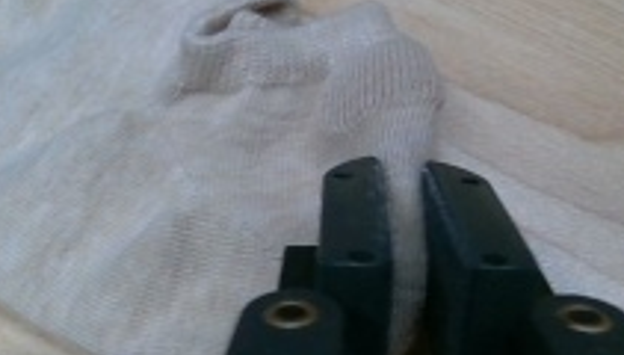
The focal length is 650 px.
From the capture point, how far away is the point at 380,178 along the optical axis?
9.2cm

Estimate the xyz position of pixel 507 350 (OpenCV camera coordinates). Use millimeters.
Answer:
(23, 20, 73)

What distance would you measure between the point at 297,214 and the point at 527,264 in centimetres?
3.8

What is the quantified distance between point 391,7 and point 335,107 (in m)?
0.045

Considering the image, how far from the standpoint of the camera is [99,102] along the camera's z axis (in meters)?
0.124

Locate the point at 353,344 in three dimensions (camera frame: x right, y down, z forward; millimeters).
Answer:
(5, 20, 75)

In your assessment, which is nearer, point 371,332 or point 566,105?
point 371,332

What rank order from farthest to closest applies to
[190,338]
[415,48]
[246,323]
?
[415,48] > [190,338] > [246,323]

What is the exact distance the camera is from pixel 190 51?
12.1cm

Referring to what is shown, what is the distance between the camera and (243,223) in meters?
0.099

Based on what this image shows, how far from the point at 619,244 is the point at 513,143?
0.027m

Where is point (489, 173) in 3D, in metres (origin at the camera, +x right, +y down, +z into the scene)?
(0.033, -0.001, 0.118)

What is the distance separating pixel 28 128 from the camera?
12.3 centimetres

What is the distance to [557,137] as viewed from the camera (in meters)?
0.120

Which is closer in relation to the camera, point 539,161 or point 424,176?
point 424,176

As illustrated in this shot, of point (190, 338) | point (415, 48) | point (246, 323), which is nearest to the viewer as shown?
point (246, 323)

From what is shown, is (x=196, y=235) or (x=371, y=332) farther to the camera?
(x=196, y=235)

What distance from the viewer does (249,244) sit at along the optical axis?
0.097m

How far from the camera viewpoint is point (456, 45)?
0.134 m

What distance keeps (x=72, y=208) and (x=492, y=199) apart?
66mm

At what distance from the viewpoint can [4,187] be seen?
113mm

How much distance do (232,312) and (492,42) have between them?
79mm
